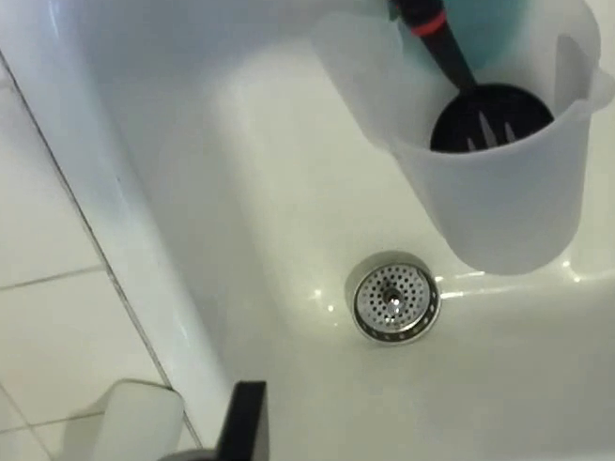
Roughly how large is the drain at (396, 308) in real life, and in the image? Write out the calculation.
Real size ~ 8.4 cm
Edges: (391, 252), (399, 342)
Size in pixels = sqrt((399 - 391)**2 + (342 - 252)**2) = 90 px
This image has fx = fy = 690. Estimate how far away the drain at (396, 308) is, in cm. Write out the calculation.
Depth = focal length * real size / size in pixels = 690 * 8.4 / 90 = 64.4 cm
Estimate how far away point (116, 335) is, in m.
0.443
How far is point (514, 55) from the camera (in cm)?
52.3
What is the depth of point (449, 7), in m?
0.475
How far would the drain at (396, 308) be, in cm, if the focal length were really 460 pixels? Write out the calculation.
Depth = focal length * real size / size in pixels = 460 * 8.4 / 90 = 42.9 cm
